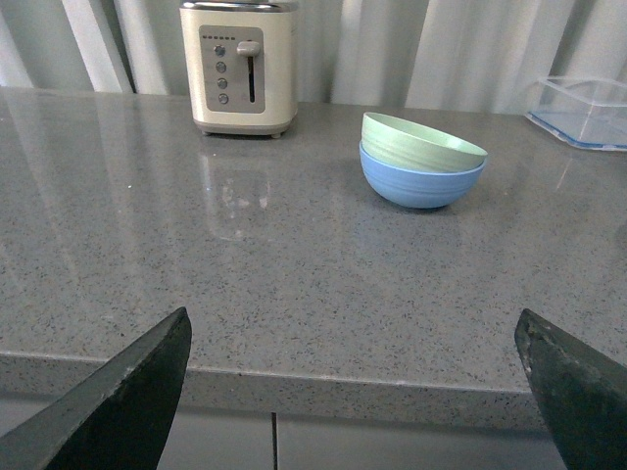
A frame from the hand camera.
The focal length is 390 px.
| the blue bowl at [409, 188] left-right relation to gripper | right |
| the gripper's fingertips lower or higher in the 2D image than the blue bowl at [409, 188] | lower |
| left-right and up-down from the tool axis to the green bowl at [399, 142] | 74 mm right and 36 mm down |
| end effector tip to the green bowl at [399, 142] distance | 304 mm |
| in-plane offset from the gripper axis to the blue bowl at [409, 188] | 86 mm right and 78 mm down |
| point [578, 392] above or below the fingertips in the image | below |
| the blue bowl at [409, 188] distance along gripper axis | 281 mm |
